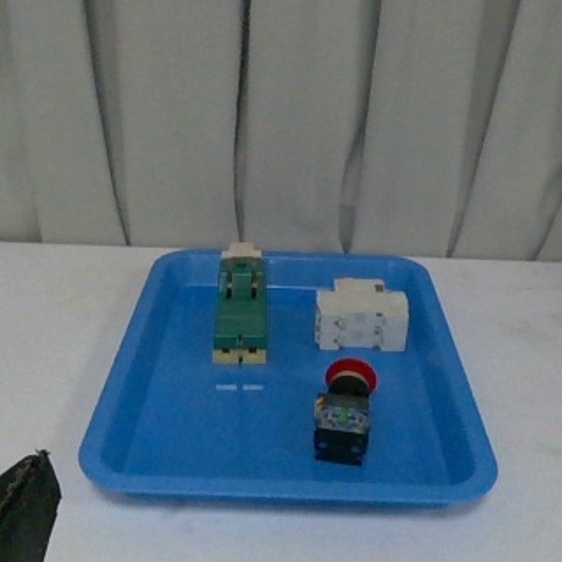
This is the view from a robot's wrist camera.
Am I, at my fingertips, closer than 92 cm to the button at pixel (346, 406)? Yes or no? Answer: Yes.
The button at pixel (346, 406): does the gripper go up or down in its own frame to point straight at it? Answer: Down.
